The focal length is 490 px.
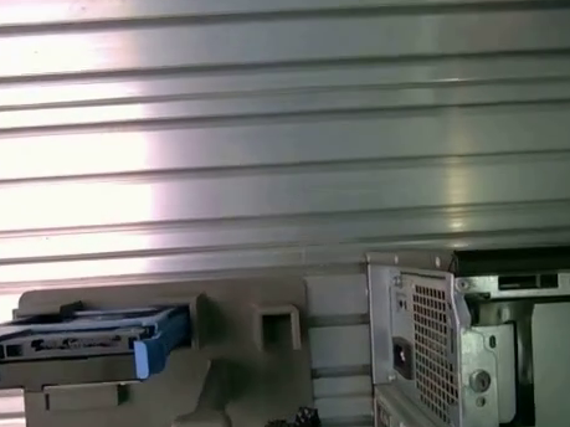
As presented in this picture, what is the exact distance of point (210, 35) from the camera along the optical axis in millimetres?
387

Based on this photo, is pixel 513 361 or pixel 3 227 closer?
pixel 513 361

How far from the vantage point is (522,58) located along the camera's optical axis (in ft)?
1.32

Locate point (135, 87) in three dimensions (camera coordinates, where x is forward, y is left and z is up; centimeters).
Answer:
(38.1, 11.5, 9.7)

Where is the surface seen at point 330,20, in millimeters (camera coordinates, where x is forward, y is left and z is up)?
(394, -35, 149)

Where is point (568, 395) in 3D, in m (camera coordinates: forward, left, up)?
(0.224, -0.130, -0.083)

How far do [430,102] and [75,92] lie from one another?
0.28 meters

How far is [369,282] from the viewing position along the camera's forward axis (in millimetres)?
372

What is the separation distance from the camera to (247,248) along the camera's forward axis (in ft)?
1.24

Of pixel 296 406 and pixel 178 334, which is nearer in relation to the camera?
pixel 178 334

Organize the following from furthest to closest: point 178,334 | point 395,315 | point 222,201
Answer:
point 222,201 > point 395,315 > point 178,334

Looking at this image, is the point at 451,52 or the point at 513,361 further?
the point at 451,52

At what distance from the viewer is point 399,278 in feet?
1.12

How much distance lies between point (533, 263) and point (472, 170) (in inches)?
7.46

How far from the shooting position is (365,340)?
0.38 meters

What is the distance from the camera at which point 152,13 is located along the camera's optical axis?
385 mm

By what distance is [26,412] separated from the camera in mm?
348

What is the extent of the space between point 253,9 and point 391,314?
0.26 metres

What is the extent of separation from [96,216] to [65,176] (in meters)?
0.04

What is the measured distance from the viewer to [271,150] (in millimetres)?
384

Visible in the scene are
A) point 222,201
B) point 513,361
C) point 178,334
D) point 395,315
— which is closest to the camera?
point 513,361

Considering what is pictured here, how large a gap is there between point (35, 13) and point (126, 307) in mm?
238

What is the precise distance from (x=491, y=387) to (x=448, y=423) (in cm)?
4.2
